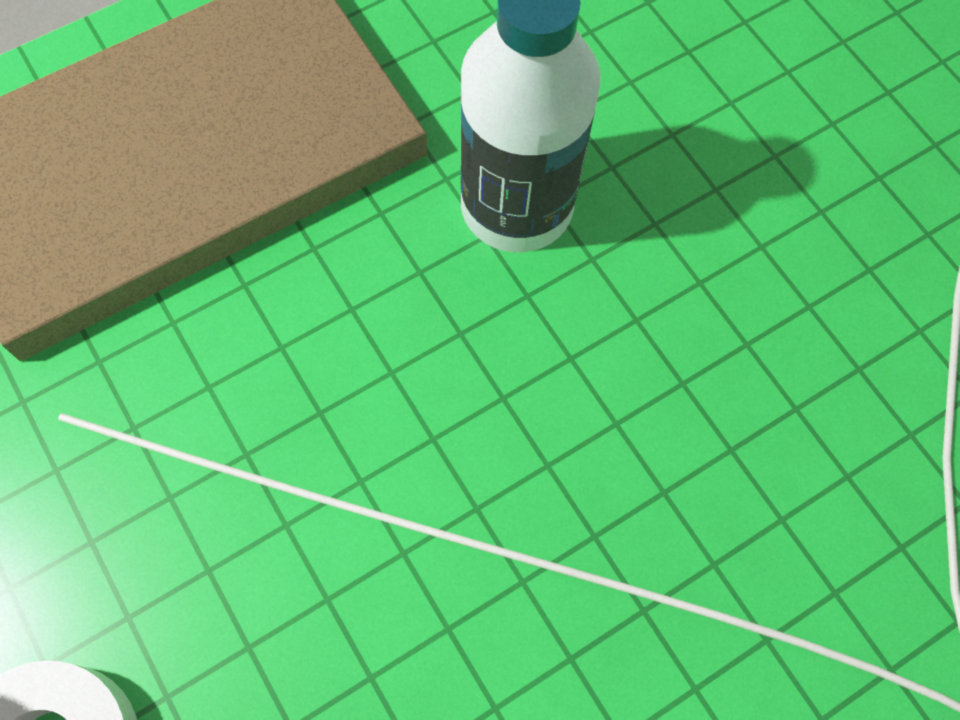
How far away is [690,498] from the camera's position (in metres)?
0.451

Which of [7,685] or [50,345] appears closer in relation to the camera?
[7,685]

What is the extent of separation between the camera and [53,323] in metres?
0.455

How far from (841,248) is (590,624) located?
22.1 centimetres

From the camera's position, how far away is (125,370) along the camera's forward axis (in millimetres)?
467

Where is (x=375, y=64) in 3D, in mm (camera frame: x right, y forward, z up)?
(-52, 504, 146)

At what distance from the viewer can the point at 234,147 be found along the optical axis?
485mm

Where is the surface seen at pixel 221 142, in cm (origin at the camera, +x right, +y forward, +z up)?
(-12.4, 48.6, 10.4)

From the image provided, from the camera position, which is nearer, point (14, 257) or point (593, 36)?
point (14, 257)

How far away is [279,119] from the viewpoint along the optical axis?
49.1 centimetres

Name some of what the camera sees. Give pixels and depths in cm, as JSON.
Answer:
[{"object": "bottle", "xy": [526, 123], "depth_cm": 39.5}]

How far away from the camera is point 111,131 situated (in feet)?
1.597

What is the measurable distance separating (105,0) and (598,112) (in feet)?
4.632

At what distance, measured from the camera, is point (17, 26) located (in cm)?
164.9

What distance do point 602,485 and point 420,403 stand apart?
9.0cm

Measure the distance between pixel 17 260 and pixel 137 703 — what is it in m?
0.204

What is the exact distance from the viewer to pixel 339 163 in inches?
19.02

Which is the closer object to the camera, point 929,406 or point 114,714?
point 114,714
